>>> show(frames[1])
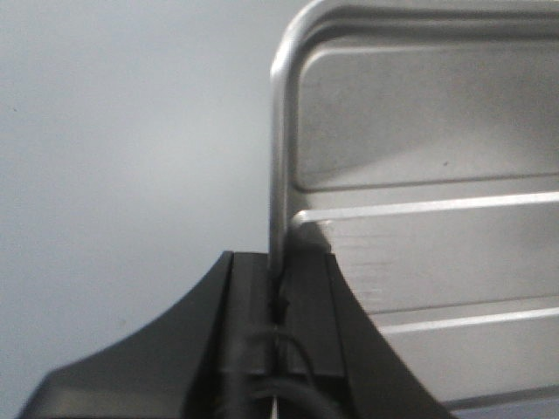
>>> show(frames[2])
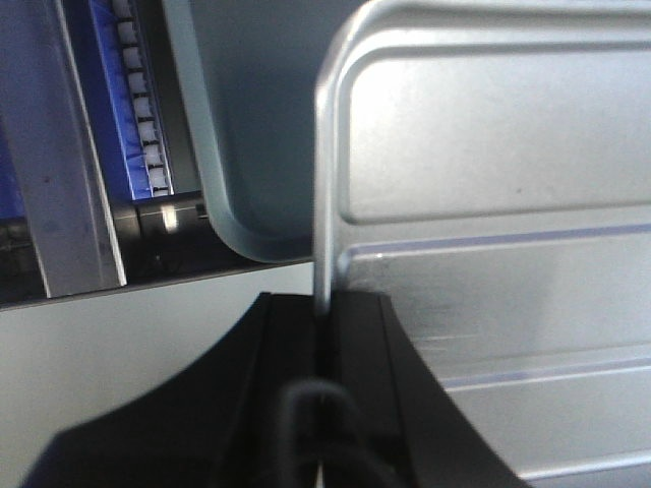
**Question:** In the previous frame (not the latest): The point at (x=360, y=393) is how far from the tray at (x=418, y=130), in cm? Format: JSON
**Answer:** {"result_cm": 8}

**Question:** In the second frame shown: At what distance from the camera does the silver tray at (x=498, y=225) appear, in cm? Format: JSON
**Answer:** {"result_cm": 14}

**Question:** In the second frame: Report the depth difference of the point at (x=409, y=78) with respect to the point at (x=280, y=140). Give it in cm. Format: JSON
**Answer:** {"result_cm": -15}

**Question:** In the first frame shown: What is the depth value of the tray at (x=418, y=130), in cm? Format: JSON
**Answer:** {"result_cm": 12}

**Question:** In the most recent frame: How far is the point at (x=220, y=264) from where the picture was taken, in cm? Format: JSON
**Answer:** {"result_cm": 29}

